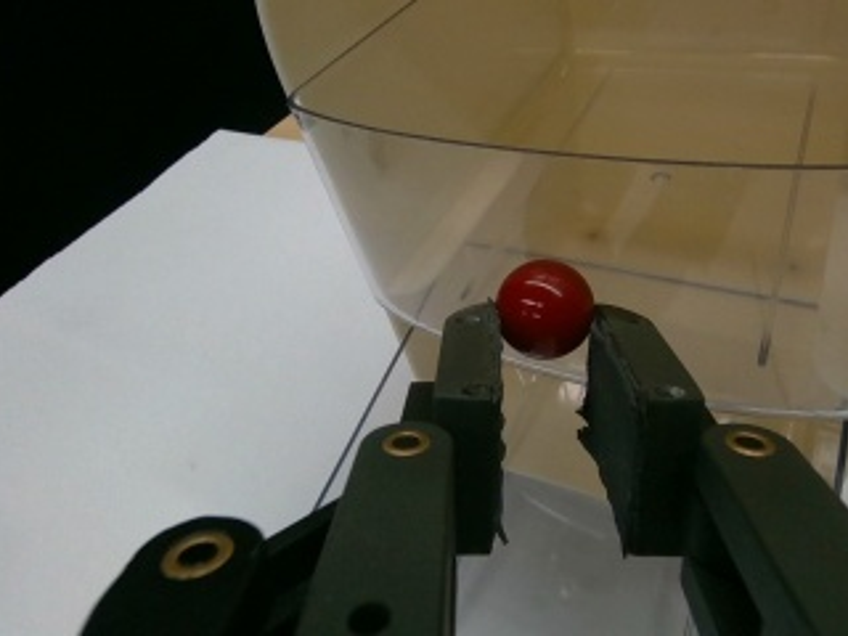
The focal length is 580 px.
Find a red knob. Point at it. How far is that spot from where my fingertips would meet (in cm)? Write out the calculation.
Where the fingertips would meet: at (542, 362), depth ~ 11.2 cm
Red knob: at (544, 308), depth ~ 10.5 cm
Forward = object depth - fingertip depth = 10.5 - 11.2 = -0.7 cm
Right of the fingertips ~ 0.0 cm
Down from the fingertips ~ -1.0 cm
Total distance = sqrt(forward**2 + right**2 + down**2) = sqrt((-0.7)**2 + 0.0**2 + (-1.0)**2) = 1.2 cm
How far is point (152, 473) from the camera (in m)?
0.27
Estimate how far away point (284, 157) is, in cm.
44.9
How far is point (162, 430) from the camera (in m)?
0.28
